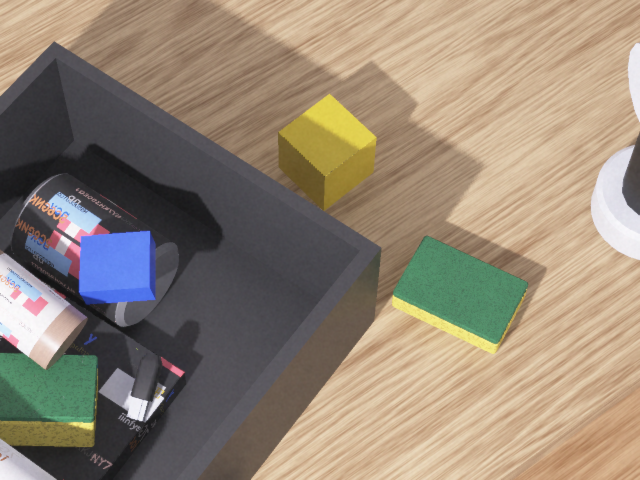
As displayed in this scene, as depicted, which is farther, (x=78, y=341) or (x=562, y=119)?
(x=562, y=119)

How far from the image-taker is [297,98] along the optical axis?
1.353 m

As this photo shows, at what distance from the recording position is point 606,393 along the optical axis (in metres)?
1.231

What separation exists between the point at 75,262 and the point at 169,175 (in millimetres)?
108

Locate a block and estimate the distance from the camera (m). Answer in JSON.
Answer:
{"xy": [117, 267], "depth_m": 1.166}

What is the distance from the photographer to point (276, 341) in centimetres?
124.5

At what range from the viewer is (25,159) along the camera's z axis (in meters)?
1.272

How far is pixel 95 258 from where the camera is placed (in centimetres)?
117.0

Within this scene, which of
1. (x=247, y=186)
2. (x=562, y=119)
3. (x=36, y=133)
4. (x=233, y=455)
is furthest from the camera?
(x=562, y=119)

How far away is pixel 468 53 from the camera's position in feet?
4.519

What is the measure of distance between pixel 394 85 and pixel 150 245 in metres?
0.294

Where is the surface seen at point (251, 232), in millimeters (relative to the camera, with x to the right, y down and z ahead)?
(-52, -6, 1245)

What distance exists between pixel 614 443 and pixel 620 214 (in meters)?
0.732

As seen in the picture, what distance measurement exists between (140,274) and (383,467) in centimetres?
22.8

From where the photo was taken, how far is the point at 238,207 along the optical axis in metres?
1.225

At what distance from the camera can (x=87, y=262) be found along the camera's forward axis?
116.9 centimetres

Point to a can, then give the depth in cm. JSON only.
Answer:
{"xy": [62, 230], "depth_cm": 120.6}

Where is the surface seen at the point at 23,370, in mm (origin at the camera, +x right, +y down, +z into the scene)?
(-210, 93, 1159)

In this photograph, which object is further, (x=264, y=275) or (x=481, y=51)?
(x=481, y=51)
